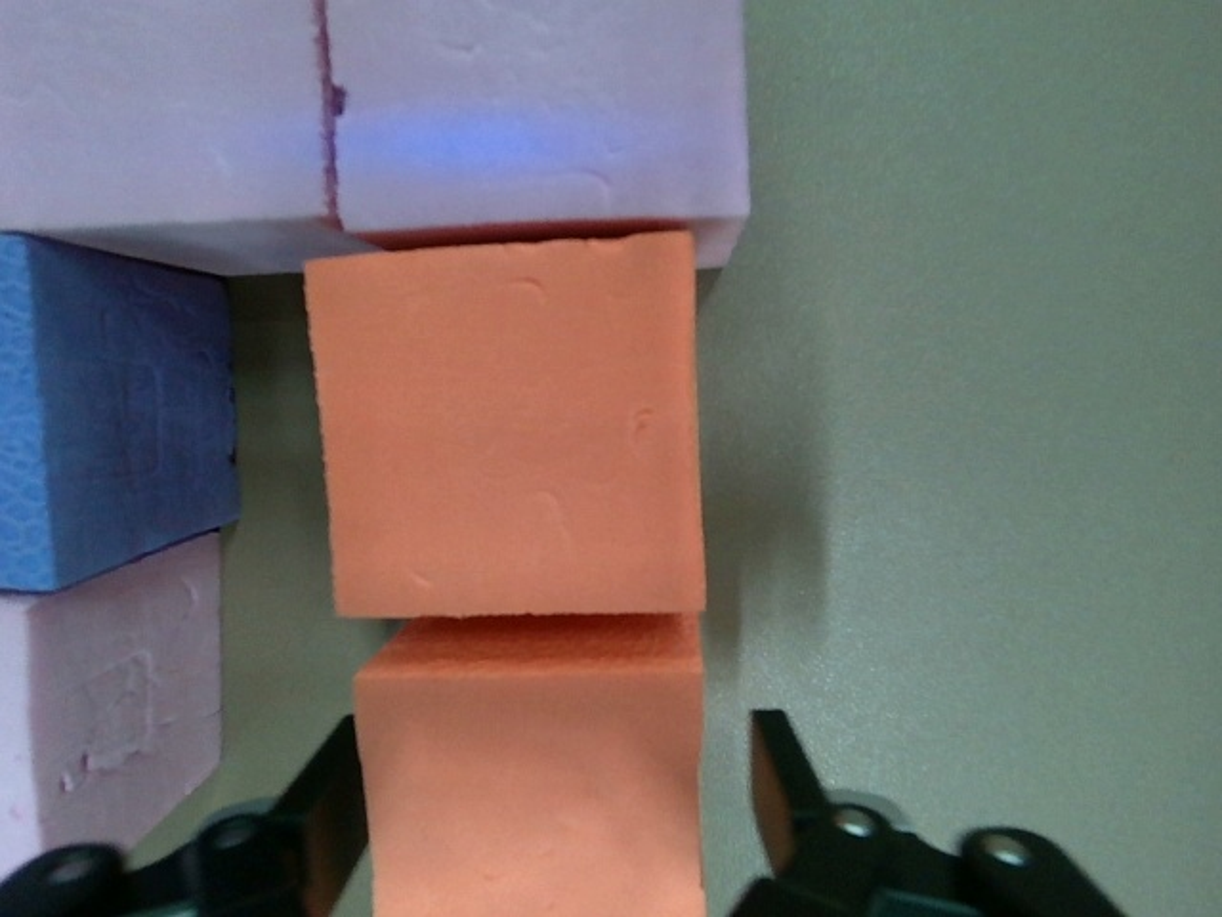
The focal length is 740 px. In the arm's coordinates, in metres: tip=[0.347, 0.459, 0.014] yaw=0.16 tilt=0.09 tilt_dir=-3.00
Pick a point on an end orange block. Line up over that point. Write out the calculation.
End orange block: at (529, 765)
Spot straight below the gripper: (567, 730)
Gap right in the picture ~ -0.001 m
Gap up in the picture ~ 0.013 m (measured parallel to the ground, though from here the point appears below the landing spot)
Picture right, in the arm's axes = (cos(yaw), sin(yaw)) = (cos(0.16), sin(0.16)) = (0.987, 0.159)
Picture up, in the arm's axes = (-sin(yaw), cos(yaw)) = (-0.159, 0.987)
Move = gap right * picture right + gap up * picture up = -0.001 * (0.987, 0.159) + 0.013 * (-0.159, 0.987) = (-0.003, 0.013) m
Target = tip + move = (0.347, 0.459) + (-0.003, 0.013) = (0.344, 0.472) m
Length of the move = sqrt((-0.003)**2 + 0.013**2) = 0.013 m
Already lined up (within 0.02 m)? 0.013 < 0.02, so yes
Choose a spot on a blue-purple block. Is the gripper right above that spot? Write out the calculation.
Blue-purple block: at (107, 411)
Spot straight below the gripper: (567, 730)
Gap right in the picture ~ -0.079 m
Gap up in the picture ~ 0.074 m
Picture right, in the arm's axes = (cos(yaw), sin(yaw)) = (cos(0.16), sin(0.16)) = (0.987, 0.159)
Picture up, in the arm's axes = (-sin(yaw), cos(yaw)) = (-0.159, 0.987)
Move = gap right * picture right + gap up * picture up = -0.079 * (0.987, 0.159) + 0.074 * (-0.159, 0.987) = (-0.090, 0.060) m
Target = tip + move = (0.347, 0.459) + (-0.090, 0.060) = (0.257, 0.519) m
Length of the move = sqrt((-0.090)**2 + 0.060**2) = 0.108 m
Lined up (within 0.02 m)? 0.108 >= 0.02, so no
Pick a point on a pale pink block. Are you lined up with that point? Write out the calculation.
Pale pink block: at (533, 115)
Spot straight below the gripper: (567, 730)
Gap right in the picture ~ 0.004 m
Gap up in the picture ~ 0.117 m
Picture right, in the arm's axes = (cos(yaw), sin(yaw)) = (cos(0.16), sin(0.16)) = (0.987, 0.159)
Picture up, in the arm's axes = (-sin(yaw), cos(yaw)) = (-0.159, 0.987)
Move = gap right * picture right + gap up * picture up = 0.004 * (0.987, 0.159) + 0.117 * (-0.159, 0.987) = (-0.015, 0.116) m
Target = tip + move = (0.347, 0.459) + (-0.015, 0.116) = (0.332, 0.575) m
Length of the move = sqrt((-0.015)**2 + 0.116**2) = 0.117 m
Lined up (within 0.02 m)? 0.117 >= 0.02, so no
